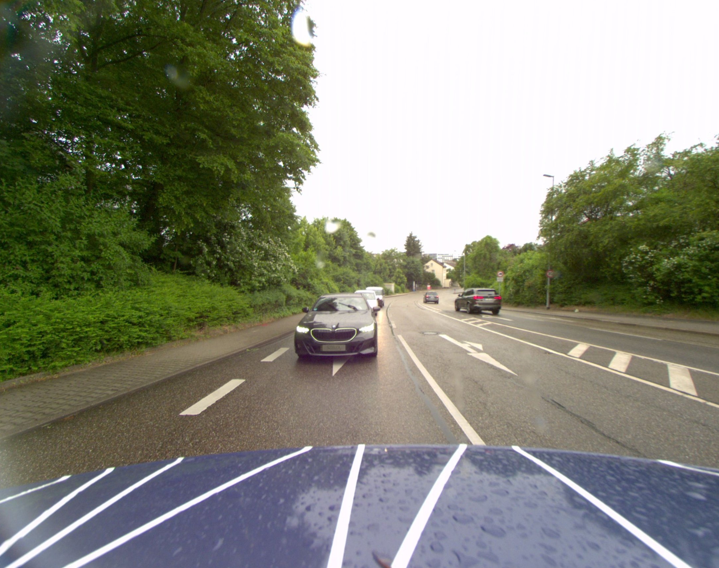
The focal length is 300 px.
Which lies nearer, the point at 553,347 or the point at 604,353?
the point at 604,353

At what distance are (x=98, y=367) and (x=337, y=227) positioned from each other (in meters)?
47.8

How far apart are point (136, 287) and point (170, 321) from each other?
155 centimetres

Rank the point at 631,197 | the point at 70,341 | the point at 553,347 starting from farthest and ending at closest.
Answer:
the point at 631,197 > the point at 553,347 > the point at 70,341

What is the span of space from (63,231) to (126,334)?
2475 millimetres

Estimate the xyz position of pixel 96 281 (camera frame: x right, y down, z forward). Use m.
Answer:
(-5.68, -0.05, 6.56)

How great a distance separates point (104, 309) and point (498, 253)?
163 ft

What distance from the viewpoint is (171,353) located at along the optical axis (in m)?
7.70

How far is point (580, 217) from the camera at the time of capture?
18.6 meters

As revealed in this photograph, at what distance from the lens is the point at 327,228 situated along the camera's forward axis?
168 ft

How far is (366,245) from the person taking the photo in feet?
212

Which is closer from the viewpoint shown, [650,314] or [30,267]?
[30,267]

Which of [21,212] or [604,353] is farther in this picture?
[604,353]

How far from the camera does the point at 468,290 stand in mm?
49004

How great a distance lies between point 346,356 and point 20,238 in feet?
21.5

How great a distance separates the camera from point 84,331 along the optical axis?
5.66m

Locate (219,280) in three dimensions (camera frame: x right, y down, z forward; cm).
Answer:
(-583, -15, 1261)

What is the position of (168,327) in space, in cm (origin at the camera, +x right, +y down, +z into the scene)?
(-481, 110, 758)

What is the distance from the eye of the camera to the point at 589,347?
8354 mm

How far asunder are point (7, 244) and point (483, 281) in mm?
46803

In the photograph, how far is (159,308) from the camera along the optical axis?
25.0 feet

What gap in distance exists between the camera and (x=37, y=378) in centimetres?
512

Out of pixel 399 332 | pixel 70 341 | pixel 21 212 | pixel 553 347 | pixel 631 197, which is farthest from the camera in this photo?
pixel 631 197
